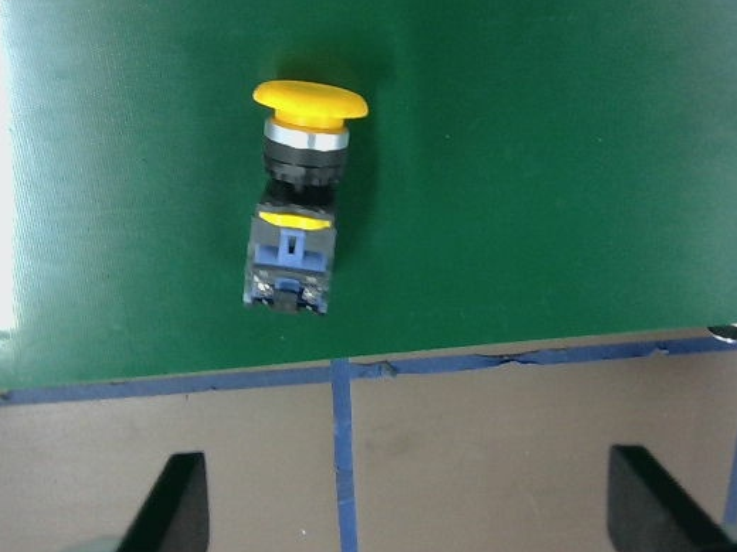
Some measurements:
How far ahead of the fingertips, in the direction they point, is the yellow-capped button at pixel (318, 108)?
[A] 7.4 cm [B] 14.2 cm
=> [A] 7.4 cm
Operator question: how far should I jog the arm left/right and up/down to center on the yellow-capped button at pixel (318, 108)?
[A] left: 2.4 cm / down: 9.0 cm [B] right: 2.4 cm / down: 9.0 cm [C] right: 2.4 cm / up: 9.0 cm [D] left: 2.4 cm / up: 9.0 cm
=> [D] left: 2.4 cm / up: 9.0 cm
